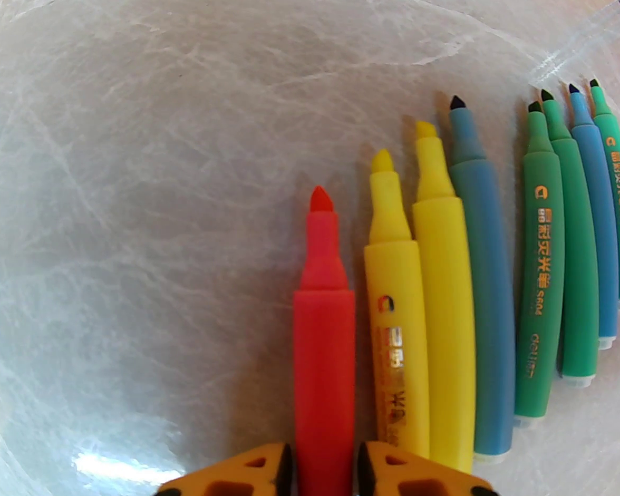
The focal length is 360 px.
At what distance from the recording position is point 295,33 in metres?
0.104

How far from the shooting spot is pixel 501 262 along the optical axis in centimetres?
9.1

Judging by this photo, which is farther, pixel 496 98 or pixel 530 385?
pixel 496 98

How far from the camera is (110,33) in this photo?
94 millimetres

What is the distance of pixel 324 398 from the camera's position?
7.6cm

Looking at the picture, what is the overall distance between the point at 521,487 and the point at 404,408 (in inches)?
3.52

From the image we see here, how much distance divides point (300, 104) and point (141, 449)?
0.114 m

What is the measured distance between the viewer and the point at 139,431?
0.083 meters

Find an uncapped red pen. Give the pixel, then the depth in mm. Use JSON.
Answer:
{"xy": [323, 317], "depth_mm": 78}

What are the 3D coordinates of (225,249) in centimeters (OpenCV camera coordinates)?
(-2.2, 0.0, 9.3)

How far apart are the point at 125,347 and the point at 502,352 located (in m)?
0.107

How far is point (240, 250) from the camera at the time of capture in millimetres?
94

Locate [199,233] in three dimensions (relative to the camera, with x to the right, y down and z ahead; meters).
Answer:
(-0.030, -0.004, 0.093)

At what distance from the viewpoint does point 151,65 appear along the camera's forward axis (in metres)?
0.095

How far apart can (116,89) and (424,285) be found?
0.367ft

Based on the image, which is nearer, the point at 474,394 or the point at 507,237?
the point at 474,394

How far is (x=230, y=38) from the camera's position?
10.0cm
